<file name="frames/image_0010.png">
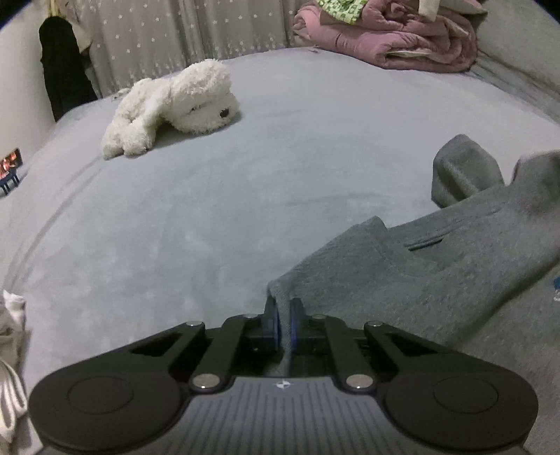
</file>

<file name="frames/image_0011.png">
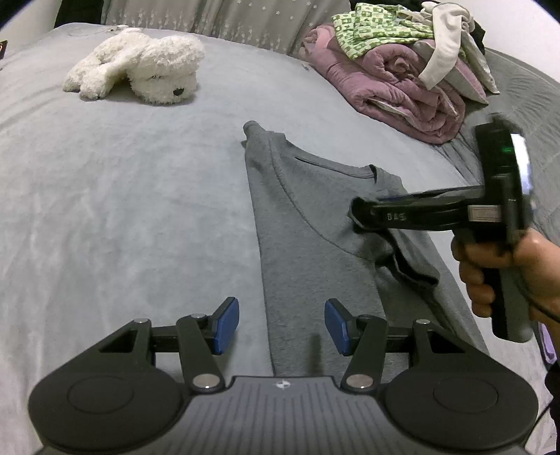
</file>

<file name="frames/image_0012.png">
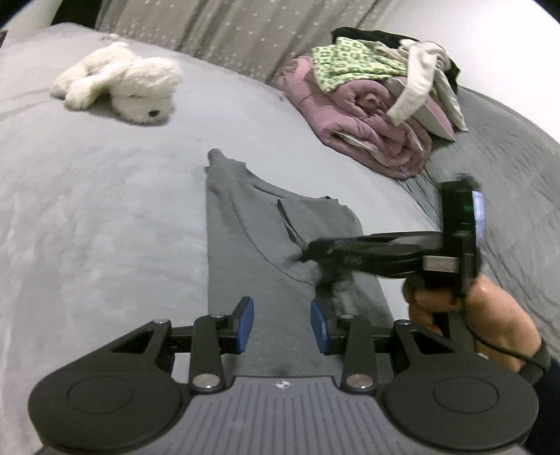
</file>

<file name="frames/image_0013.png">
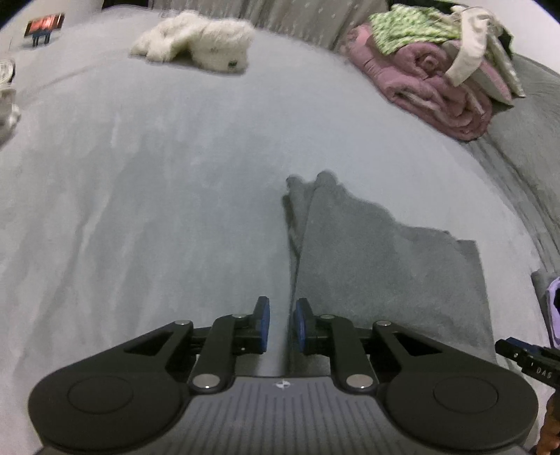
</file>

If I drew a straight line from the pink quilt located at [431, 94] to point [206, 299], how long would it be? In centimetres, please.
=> 101.2 cm
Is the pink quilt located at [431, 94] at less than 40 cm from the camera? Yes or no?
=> No
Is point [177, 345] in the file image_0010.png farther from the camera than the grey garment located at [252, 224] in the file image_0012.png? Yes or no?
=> No
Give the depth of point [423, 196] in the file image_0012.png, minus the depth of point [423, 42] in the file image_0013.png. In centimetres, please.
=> 31.9 cm
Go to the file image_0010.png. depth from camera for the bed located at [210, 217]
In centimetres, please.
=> 23.9 cm
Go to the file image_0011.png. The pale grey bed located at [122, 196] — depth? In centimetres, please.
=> 21.1 cm
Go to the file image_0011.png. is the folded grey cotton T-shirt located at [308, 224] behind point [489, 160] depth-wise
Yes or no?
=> Yes
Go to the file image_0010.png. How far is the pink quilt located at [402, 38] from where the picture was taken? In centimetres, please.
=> 59.0 cm
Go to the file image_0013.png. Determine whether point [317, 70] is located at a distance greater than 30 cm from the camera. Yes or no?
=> Yes
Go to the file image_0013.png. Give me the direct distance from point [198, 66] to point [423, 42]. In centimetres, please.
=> 81.1 cm
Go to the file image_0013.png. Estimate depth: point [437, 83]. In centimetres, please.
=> 70.7 cm
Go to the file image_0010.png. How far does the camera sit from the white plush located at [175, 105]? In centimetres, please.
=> 33.9 cm
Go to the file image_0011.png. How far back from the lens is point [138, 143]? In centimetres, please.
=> 26.7 cm
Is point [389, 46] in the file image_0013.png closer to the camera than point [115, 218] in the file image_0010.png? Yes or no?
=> No
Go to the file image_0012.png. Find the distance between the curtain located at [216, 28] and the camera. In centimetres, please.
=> 154.2 cm
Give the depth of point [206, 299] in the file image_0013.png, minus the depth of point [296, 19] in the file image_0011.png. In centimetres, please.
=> -140.5 cm
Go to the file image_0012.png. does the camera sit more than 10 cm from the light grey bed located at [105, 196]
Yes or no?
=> Yes
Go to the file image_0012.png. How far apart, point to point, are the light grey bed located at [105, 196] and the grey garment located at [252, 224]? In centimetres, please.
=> 17.7 cm
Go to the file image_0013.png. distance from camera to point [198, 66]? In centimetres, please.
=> 41.0 cm
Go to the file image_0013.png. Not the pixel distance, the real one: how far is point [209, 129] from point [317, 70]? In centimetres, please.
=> 59.3 cm
